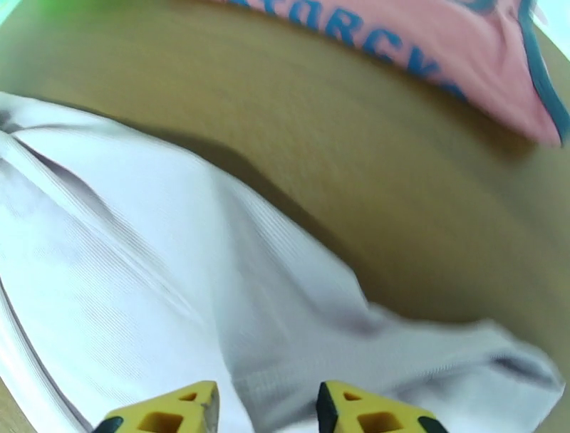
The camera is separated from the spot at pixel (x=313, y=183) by 14.1 cm.
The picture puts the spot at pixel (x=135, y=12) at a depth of 15.8 cm.
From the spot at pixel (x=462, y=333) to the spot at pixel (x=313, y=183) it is 11.1 cm.
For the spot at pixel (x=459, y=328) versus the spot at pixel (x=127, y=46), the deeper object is the spot at pixel (x=127, y=46).
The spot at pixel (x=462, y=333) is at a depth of 12.8 cm.
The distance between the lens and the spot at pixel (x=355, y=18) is 13.0 cm.
